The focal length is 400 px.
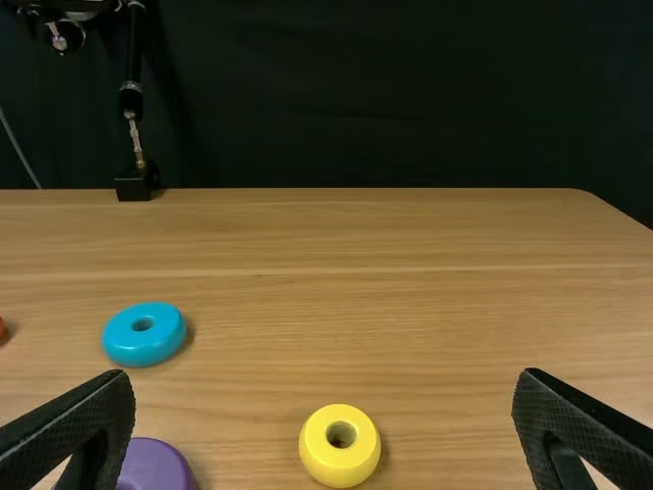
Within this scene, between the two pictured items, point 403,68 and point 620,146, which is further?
point 620,146

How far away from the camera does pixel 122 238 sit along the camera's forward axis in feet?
1.561

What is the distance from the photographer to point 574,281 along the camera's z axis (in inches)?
16.30

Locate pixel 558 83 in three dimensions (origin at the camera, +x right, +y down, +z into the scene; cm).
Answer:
(38.5, -26.4, 63.3)

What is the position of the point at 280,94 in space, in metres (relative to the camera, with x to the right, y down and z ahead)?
(-0.066, -0.252, 0.653)

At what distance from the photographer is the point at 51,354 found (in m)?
0.314

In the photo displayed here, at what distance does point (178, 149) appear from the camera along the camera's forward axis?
69.8 centimetres

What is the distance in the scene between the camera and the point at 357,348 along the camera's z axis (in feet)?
1.071

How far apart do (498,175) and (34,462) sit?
75.7cm

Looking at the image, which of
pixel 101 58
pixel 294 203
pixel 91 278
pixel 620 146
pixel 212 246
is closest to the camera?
pixel 91 278

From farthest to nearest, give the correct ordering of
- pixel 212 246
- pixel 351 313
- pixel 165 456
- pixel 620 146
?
pixel 620 146, pixel 212 246, pixel 351 313, pixel 165 456

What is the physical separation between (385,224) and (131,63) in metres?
0.436

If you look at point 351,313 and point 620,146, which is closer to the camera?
point 351,313

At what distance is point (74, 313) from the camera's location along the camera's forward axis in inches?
14.07

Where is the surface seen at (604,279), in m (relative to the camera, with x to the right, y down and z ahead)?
(0.304, 0.035, 0.419)

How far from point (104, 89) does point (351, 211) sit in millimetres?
455

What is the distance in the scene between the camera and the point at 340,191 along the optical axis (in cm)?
61.0

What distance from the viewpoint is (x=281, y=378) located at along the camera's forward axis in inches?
11.74

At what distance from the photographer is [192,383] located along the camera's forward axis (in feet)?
0.959

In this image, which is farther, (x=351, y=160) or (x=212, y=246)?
(x=351, y=160)

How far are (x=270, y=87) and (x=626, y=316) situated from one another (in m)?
0.567

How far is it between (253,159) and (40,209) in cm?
33.1

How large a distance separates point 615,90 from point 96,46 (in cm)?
83.0
